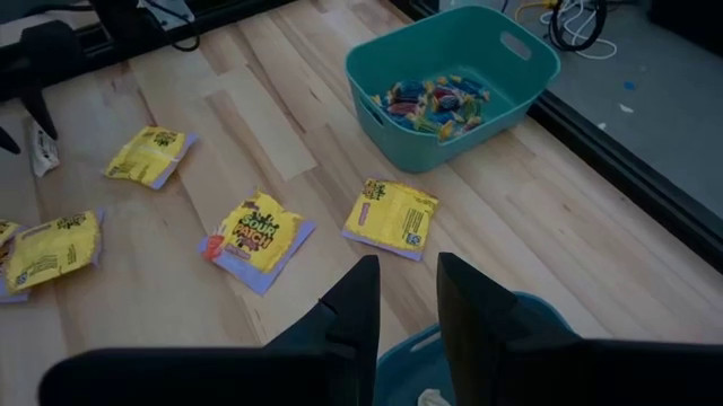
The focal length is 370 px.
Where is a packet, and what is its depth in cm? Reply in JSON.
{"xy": [388, 221], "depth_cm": 35.7}
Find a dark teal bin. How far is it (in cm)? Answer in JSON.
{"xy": [450, 44], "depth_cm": 45.2}
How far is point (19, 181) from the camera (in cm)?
39.7
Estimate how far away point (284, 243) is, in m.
0.347
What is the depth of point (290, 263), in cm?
34.5
